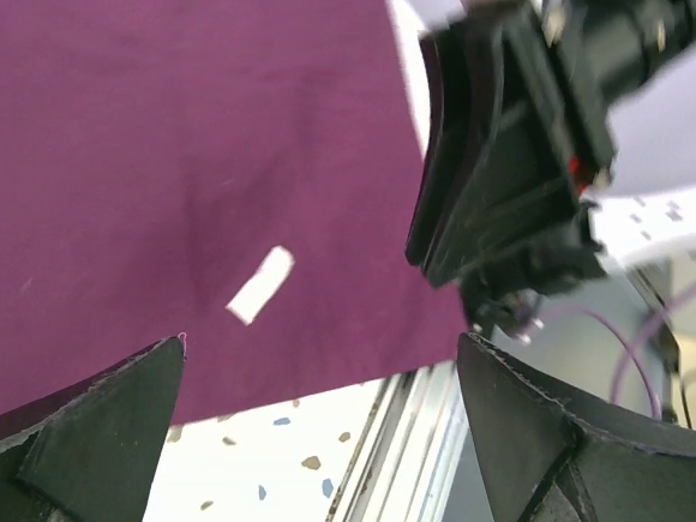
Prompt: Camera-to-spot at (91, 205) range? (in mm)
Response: About 315 millimeters

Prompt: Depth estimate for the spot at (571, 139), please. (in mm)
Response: About 212 millimeters

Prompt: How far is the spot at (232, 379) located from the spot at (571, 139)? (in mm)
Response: About 273 millimeters

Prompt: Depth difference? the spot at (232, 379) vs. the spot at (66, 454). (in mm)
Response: About 265 millimeters

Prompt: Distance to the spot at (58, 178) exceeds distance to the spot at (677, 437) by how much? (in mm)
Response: About 236 millimeters

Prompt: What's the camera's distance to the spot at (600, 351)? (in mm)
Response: About 747 millimeters

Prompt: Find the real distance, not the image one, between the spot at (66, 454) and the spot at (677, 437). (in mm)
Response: About 103 millimeters

